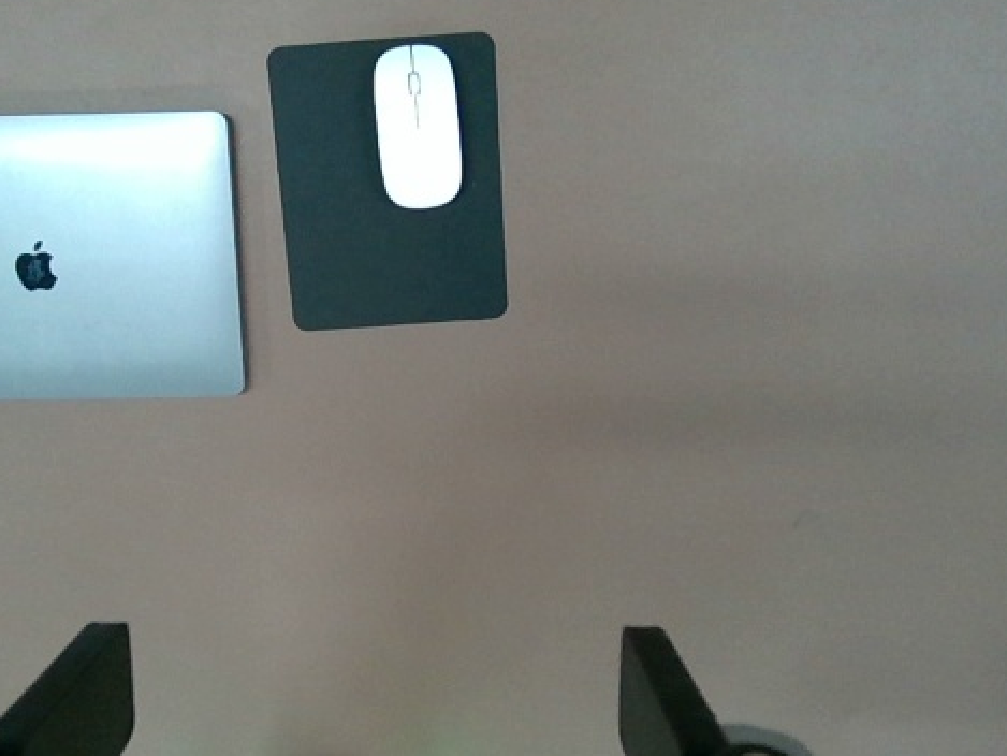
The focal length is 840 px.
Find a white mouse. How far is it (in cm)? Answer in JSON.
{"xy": [413, 76], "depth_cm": 58.7}
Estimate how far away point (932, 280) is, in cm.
64.0
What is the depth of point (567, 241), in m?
0.629
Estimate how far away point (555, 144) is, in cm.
61.3
